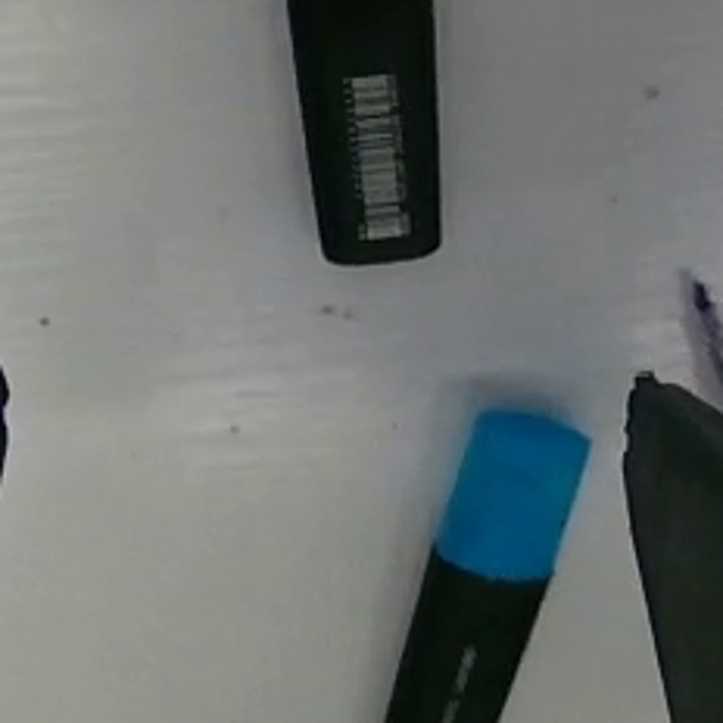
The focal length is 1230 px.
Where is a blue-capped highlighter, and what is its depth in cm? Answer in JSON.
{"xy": [518, 484], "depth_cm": 25.6}
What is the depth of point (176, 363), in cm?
25.7
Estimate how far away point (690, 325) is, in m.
0.26
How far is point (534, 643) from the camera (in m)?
0.29
